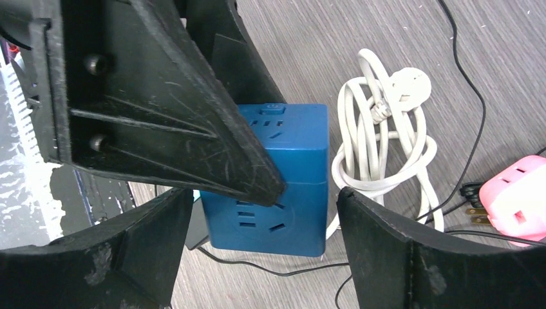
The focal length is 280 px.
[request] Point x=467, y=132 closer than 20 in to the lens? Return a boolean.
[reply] true
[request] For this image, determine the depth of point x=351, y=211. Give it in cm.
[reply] It's 12.6 cm away.
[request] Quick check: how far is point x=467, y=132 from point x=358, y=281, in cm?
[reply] Just about 20.9 cm.
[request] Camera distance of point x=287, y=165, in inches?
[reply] Estimated at 4.4 in.
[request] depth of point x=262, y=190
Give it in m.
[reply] I'd estimate 0.110 m.
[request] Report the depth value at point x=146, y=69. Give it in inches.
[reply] Point x=146, y=69 sits about 3.7 in away.
